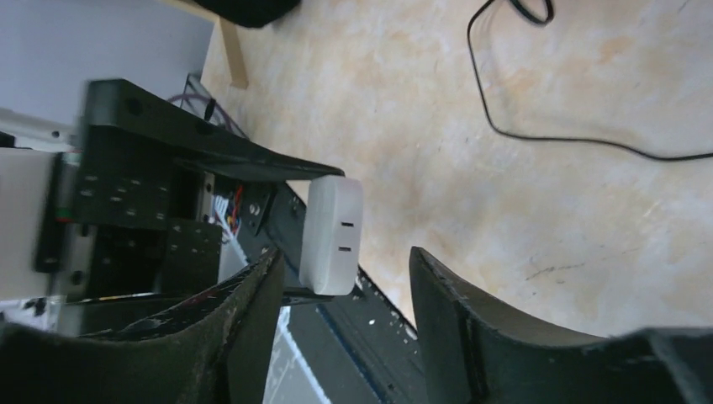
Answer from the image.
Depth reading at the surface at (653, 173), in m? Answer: ~0.169m
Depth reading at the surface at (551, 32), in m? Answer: ~0.206m
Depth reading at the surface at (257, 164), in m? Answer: ~0.190m
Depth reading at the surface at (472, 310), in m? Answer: ~0.087m
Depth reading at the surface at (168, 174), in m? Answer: ~0.183m
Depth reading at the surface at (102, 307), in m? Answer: ~0.142m
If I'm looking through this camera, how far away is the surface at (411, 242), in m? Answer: ~0.273m
